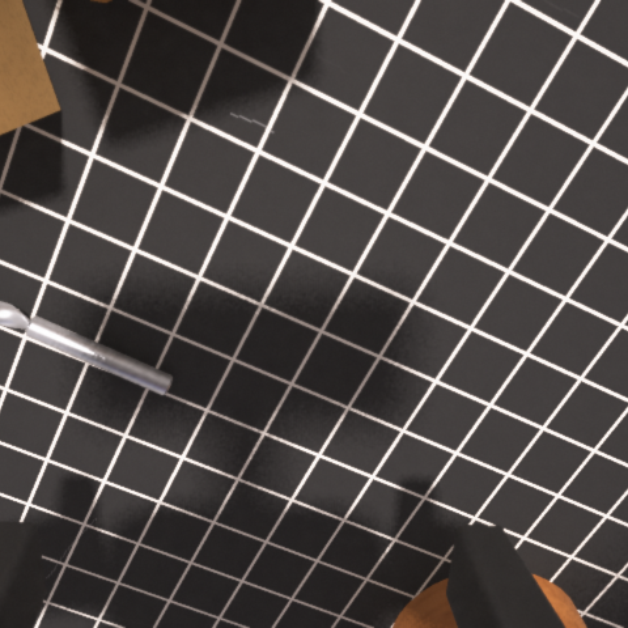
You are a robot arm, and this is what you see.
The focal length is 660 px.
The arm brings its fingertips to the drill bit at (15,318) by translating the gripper 0.049m to the left, 0.030m up and 0.039m forward.
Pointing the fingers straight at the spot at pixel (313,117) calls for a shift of 0.013m to the right and 0.071m up.
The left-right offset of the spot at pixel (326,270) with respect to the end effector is 0.017m to the right.
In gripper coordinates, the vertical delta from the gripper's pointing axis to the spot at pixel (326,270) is 0.040m up.
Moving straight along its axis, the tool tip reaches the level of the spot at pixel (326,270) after 0.042m.
